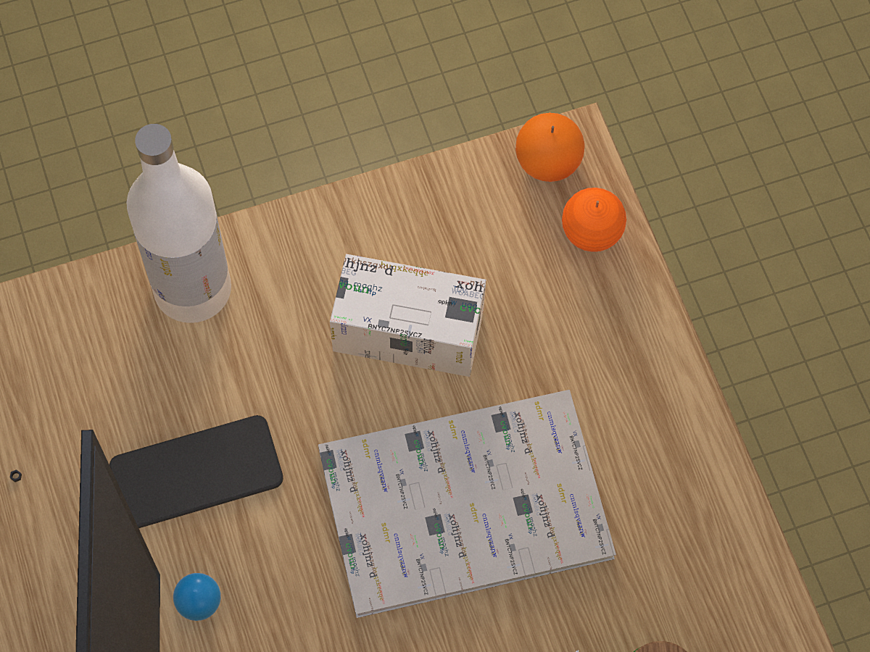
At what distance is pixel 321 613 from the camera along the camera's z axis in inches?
67.92

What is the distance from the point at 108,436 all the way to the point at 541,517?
41.4 centimetres

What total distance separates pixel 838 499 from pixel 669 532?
84.9cm

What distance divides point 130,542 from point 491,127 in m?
1.410

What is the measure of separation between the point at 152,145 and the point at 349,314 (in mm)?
281

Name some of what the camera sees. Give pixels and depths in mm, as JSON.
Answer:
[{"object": "box", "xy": [407, 315], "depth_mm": 1759}, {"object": "bottle", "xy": [177, 232], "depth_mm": 1658}]

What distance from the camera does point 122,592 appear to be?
1.406 m

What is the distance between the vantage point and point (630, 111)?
108.99 inches

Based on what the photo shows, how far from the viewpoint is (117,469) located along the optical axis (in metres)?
1.768

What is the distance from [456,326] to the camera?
1.756 meters

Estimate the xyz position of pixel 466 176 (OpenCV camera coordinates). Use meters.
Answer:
(0.032, -0.150, 1.900)

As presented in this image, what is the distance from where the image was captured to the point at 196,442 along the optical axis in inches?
70.04

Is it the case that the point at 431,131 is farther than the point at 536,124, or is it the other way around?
the point at 431,131

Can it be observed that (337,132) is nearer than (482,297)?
No

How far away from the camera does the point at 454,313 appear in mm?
1761

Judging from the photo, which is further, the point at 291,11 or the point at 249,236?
the point at 291,11

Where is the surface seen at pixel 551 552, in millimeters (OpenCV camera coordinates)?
(106, 207, 1734)

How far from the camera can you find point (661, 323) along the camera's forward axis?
1.840 metres
